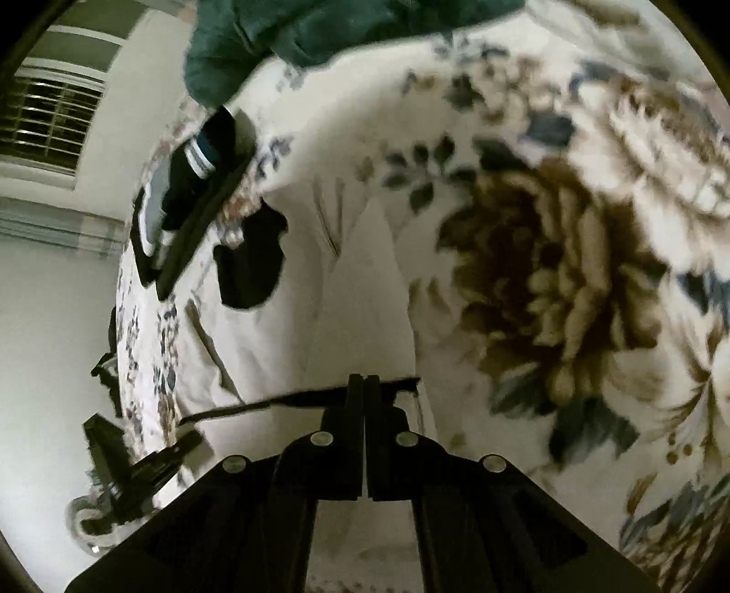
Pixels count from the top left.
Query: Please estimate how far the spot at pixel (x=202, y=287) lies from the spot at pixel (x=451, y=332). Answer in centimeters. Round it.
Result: 36 centimeters
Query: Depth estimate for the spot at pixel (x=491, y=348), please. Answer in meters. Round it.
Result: 0.16 meters
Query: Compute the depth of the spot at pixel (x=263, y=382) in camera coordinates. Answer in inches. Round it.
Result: 10 inches
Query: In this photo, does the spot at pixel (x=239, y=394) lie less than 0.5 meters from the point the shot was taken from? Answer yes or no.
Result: yes
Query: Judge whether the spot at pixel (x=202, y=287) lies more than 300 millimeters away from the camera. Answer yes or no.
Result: yes
